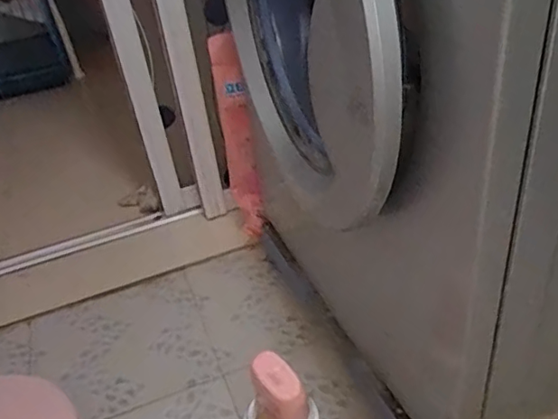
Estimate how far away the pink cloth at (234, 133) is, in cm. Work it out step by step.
Edges: (221, 31), (253, 236)
Actual size ~ 39.0 cm
Apparent size = sqrt((253 - 221)**2 + (236 - 31)**2) = 207 px
Focal length ~ 570 px
Distance = focal length * actual size / apparent size = 570 * 39.0 / 207 = 107.4 cm
